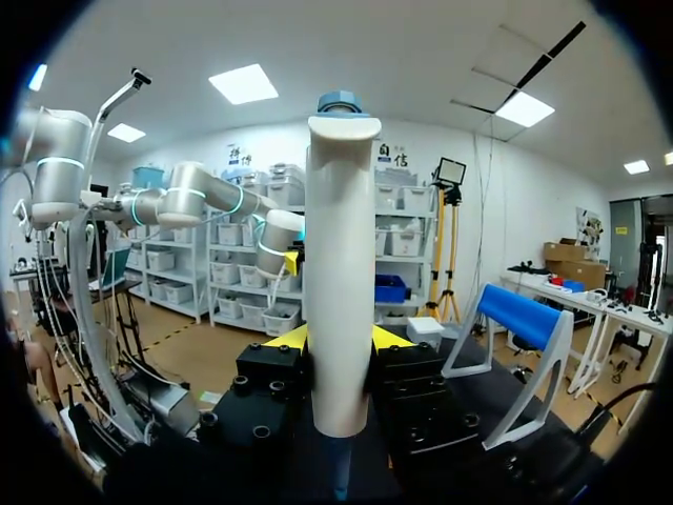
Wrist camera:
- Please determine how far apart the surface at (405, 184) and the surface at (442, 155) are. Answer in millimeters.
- approx. 669 millimeters
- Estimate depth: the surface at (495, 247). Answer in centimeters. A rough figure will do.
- approx. 240 centimeters
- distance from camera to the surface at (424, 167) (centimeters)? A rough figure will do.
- approx. 244 centimeters
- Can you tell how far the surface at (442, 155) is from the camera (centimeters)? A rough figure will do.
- approx. 242 centimeters
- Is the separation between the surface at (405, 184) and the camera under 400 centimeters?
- yes
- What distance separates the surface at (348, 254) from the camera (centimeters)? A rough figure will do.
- approx. 7 centimeters
